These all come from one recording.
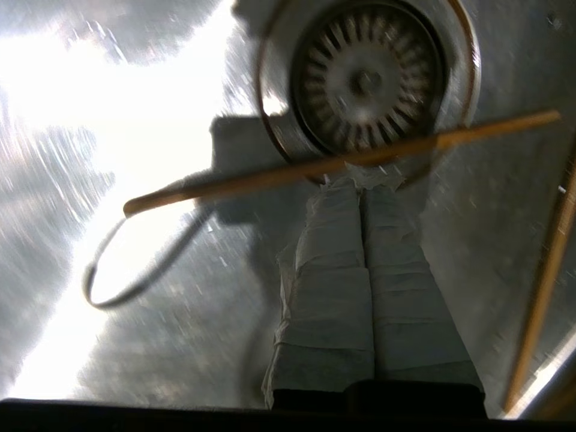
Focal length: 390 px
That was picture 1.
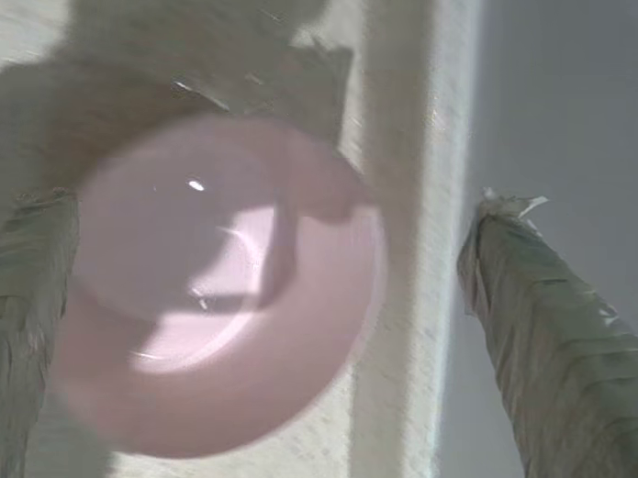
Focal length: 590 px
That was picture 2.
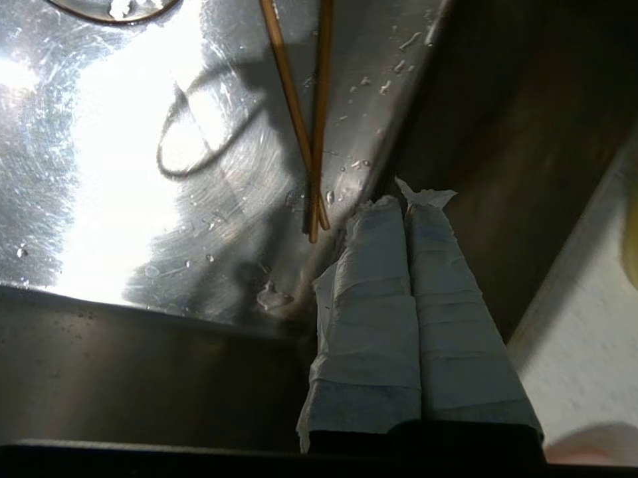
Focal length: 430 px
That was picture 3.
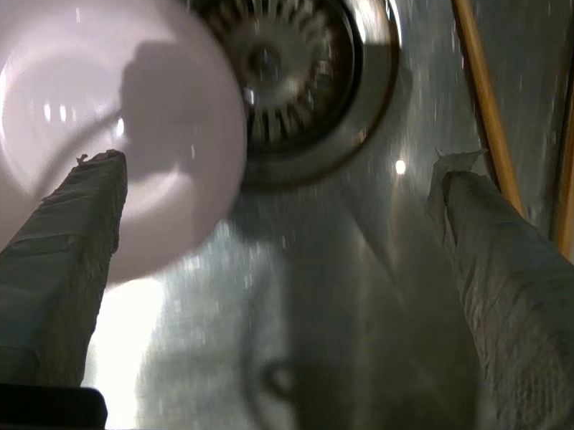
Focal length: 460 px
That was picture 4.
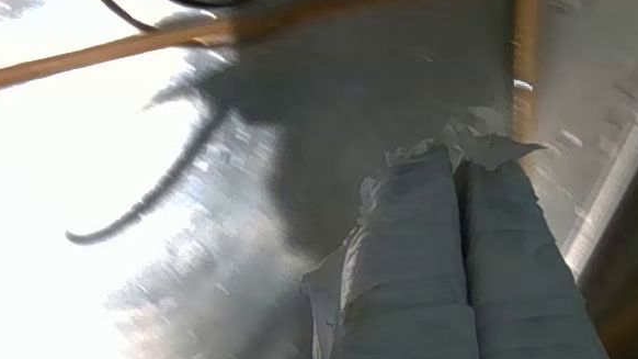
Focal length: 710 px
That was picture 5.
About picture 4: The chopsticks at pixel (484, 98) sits 234 millimetres from the camera.
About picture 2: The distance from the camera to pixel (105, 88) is 204 millimetres.
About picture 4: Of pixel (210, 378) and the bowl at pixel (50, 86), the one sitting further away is pixel (210, 378).
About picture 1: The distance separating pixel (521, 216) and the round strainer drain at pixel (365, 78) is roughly 136 millimetres.
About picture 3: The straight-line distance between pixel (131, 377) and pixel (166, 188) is 140 millimetres.
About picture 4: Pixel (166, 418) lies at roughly 257 millimetres from the camera.
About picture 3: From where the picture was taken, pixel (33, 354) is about 312 millimetres away.
